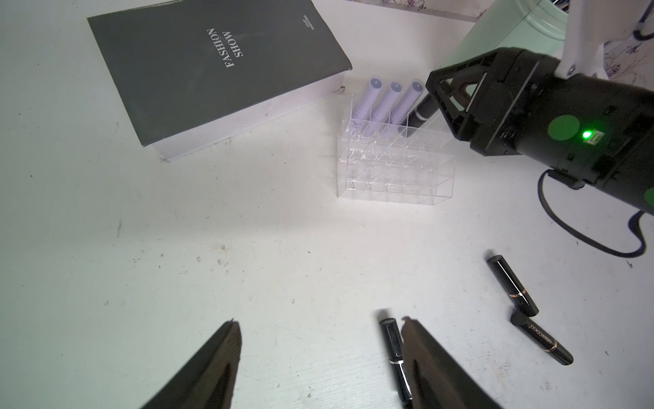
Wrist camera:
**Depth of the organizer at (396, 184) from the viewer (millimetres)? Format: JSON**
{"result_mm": 325}

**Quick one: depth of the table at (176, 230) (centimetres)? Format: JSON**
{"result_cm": 25.7}

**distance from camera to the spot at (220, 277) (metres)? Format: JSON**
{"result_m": 0.254}

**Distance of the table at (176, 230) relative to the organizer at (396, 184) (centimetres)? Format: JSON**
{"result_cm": 28.2}

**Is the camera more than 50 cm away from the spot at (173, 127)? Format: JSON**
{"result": false}

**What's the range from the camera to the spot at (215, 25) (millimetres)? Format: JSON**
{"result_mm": 291}

